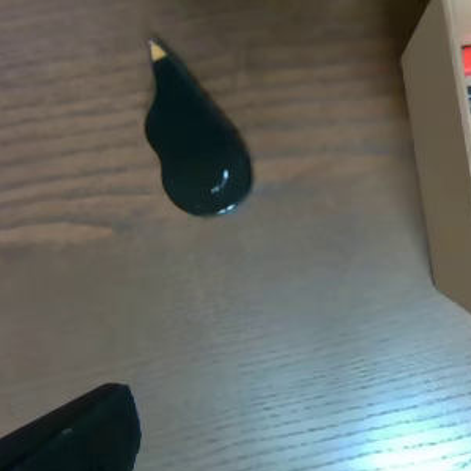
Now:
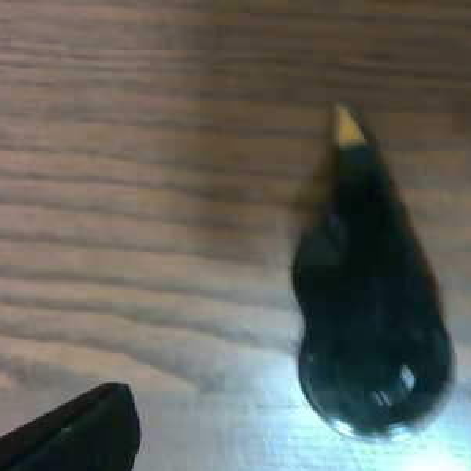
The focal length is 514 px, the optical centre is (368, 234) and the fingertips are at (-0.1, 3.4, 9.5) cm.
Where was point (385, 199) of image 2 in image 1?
[193, 91]
